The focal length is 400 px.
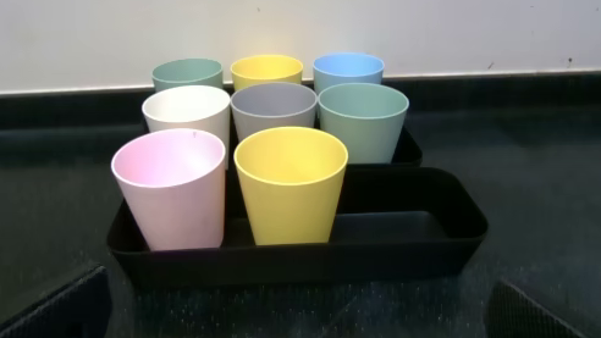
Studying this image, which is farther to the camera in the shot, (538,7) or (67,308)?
(538,7)

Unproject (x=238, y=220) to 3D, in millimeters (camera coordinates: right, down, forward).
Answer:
(-55, 45, 345)

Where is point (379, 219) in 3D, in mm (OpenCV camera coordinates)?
(68, 44, 351)

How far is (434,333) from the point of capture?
0.256 metres

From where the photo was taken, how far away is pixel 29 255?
311 mm

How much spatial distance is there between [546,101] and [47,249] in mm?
611

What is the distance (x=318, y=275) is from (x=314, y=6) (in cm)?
33.4

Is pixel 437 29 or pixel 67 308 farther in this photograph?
pixel 437 29

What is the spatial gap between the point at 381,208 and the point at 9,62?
0.481 metres

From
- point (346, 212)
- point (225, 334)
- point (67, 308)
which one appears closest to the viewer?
point (67, 308)

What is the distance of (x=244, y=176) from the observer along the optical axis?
0.827 ft

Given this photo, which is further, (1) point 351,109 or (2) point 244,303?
(1) point 351,109

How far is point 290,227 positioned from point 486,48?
1.323ft

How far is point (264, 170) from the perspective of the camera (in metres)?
0.296

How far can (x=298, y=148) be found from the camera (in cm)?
29.9

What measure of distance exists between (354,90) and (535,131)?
0.257m

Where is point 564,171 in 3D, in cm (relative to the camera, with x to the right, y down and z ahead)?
(27.2, 0.3, 42.2)

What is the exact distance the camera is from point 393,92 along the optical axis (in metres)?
0.379

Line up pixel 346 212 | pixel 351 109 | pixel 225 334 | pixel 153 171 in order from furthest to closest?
pixel 351 109 → pixel 346 212 → pixel 153 171 → pixel 225 334

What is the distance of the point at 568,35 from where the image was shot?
0.516 m

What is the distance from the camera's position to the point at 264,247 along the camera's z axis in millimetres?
255

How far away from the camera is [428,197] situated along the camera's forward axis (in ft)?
1.145
